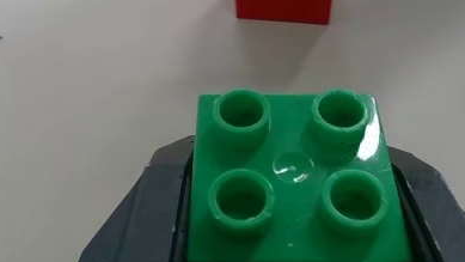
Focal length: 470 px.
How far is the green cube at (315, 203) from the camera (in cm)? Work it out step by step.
Real size ≈ 3.2 cm
Edge pixels: (190, 212), (397, 198)
Size in the image = √((397 − 190)² + (212 − 198)²) = 207 px
Depth = focal length × real size ÷ size in the image = 470 × 3.2 ÷ 207 = 7.3 cm
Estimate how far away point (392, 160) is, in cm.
8.1
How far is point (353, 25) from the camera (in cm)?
16.2
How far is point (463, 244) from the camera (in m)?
0.065
